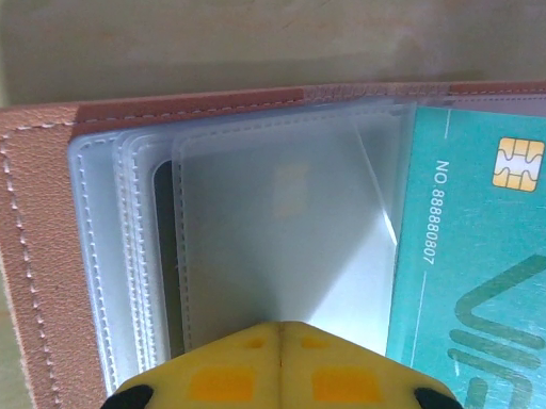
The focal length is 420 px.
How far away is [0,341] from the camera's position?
7.6cm

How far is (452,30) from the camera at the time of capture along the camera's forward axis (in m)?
0.110

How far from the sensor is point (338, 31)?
9.1 centimetres

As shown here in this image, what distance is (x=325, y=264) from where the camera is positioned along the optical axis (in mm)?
95

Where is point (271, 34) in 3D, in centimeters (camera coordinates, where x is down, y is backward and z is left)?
(-3.4, -8.3, 0.0)

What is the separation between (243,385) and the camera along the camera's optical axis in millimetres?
67

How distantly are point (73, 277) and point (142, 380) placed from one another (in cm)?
2.1

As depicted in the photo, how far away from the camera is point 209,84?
8.0 centimetres

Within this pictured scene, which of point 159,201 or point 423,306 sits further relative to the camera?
point 423,306

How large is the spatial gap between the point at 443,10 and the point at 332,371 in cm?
9.2

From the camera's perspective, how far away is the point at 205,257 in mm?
77

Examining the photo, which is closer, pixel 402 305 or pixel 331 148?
pixel 331 148

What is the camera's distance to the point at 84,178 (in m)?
0.064

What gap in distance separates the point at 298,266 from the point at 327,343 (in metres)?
0.018

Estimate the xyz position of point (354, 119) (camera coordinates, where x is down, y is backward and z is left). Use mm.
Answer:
(-18, -87, -17)

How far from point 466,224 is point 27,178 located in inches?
3.48

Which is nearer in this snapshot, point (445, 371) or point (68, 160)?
point (68, 160)
